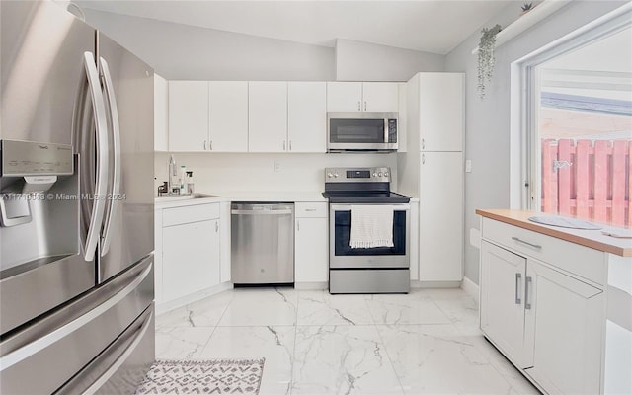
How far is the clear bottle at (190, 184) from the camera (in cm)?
352.3
